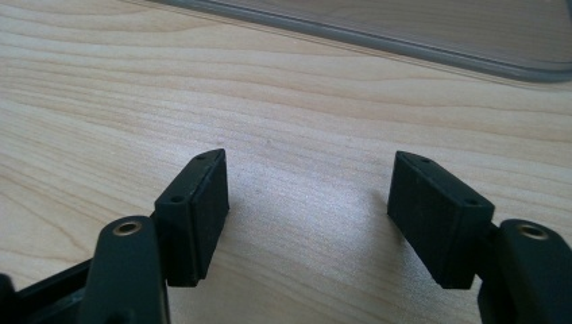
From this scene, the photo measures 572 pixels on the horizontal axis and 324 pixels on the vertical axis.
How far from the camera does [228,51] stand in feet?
0.496

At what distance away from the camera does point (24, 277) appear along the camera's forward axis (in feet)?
0.322

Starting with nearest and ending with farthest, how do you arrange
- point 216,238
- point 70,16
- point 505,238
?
point 505,238 < point 216,238 < point 70,16

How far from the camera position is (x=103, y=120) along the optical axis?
0.424ft

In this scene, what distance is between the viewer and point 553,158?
126 millimetres

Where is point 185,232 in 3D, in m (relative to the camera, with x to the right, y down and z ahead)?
(-0.022, 0.016, 0.064)

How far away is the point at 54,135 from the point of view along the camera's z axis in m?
0.125

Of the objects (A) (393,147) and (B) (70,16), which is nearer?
(A) (393,147)

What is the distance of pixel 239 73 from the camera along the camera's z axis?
0.473ft

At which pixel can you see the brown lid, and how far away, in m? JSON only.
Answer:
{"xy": [405, 34], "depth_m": 0.160}

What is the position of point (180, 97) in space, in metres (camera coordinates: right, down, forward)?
(-0.049, -0.030, 0.136)

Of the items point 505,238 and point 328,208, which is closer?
point 505,238

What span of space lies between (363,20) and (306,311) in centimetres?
15.0

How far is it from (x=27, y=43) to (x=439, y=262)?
0.208m

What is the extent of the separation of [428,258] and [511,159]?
8.1 centimetres

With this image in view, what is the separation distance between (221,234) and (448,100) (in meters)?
0.120

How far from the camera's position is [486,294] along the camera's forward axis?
0.210ft

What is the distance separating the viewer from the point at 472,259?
0.226 feet
